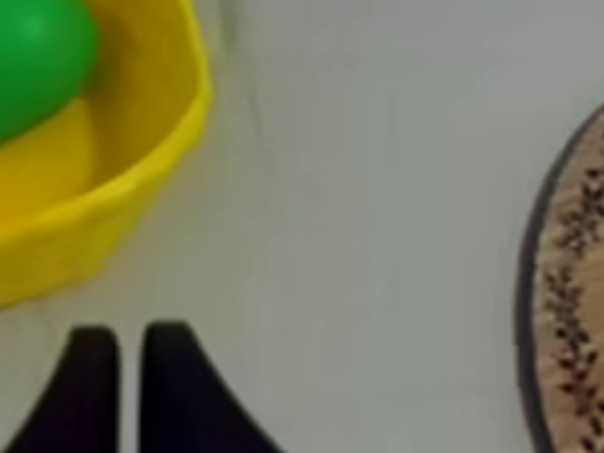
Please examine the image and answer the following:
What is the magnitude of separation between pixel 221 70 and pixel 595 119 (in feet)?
0.654

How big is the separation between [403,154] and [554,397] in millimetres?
142

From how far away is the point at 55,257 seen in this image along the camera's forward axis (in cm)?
36.9

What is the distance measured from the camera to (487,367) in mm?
460

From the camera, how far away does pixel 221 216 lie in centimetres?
46.9

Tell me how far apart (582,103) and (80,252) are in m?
0.289

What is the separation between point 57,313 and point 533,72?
28.1cm

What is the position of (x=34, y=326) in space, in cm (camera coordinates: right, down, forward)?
(-12.0, 4.6, 43.5)

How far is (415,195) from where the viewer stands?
1.601 feet

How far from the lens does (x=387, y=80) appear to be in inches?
20.10

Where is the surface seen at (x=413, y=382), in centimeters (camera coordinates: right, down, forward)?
(5.2, 7.2, 45.3)

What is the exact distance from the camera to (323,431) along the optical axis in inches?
17.24

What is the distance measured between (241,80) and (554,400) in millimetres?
221

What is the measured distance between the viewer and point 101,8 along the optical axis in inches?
18.85

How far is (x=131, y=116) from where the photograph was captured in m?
0.441

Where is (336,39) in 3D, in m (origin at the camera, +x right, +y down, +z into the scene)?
(0.019, -0.098, 0.516)

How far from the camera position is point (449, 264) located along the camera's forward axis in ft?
1.564
